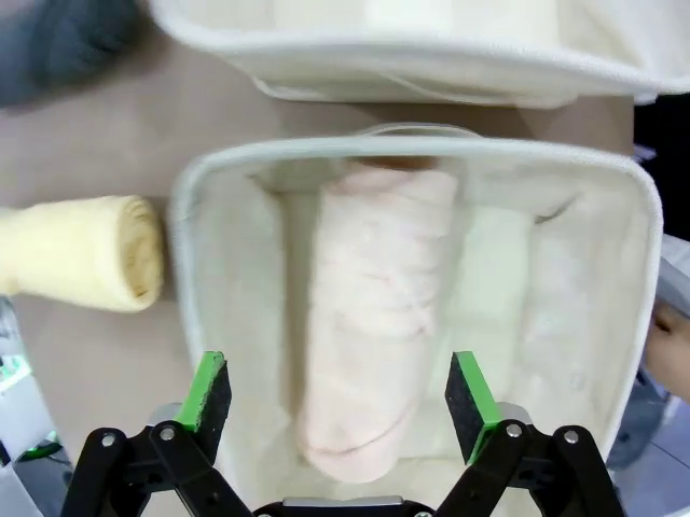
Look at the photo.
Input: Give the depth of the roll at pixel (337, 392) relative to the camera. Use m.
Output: It's 0.22m away.
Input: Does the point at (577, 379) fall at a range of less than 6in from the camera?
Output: No
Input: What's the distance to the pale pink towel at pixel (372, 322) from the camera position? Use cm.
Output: I'd say 20cm.
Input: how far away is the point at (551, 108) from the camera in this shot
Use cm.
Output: 23cm.
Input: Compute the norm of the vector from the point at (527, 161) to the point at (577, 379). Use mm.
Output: Looks like 167mm.
